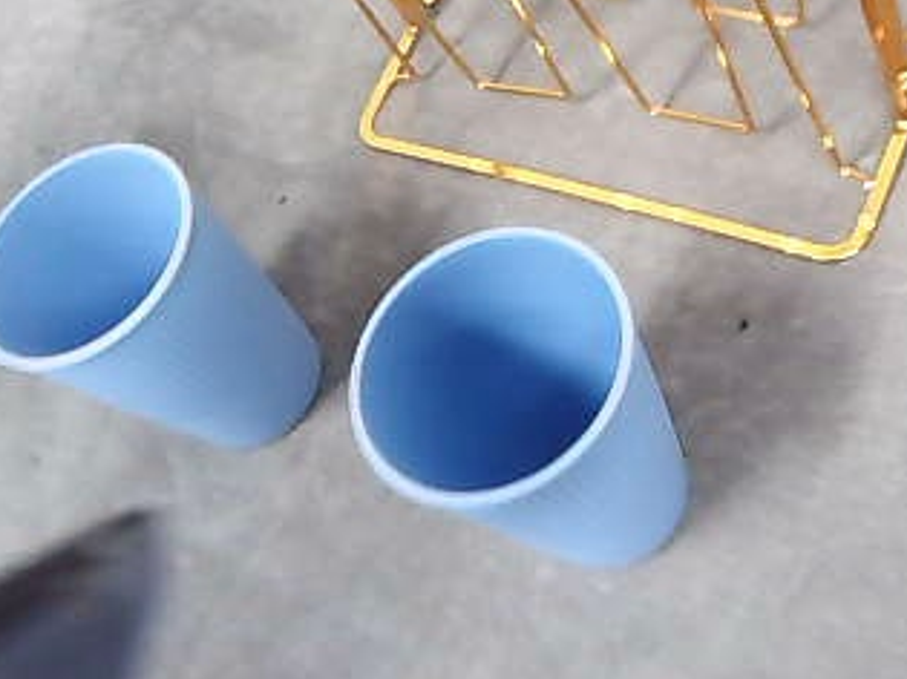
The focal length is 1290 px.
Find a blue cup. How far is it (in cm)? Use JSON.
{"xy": [110, 289], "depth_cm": 48.0}
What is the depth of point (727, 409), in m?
0.441
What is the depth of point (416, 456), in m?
0.373
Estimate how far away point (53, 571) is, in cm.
11.0
